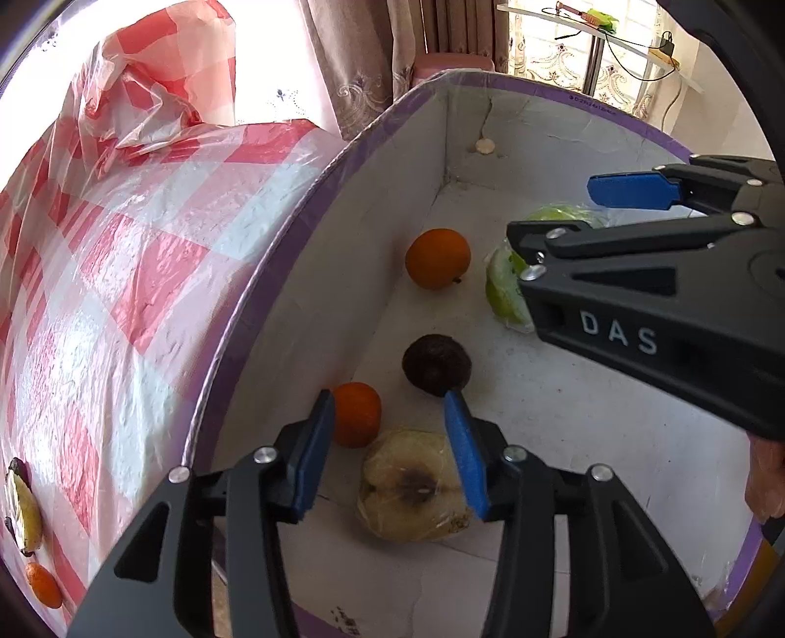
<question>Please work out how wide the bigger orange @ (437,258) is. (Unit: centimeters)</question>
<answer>4 centimeters</answer>
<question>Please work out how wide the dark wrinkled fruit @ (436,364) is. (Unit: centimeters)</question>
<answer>4 centimeters</answer>
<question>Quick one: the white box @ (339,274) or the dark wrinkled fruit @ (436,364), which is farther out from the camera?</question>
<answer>The dark wrinkled fruit</answer>
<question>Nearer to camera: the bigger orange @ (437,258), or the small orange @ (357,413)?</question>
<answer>The small orange</answer>
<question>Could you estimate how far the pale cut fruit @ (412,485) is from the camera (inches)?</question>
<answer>5 inches</answer>
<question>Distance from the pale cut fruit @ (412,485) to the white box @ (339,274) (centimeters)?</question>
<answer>11 centimeters</answer>
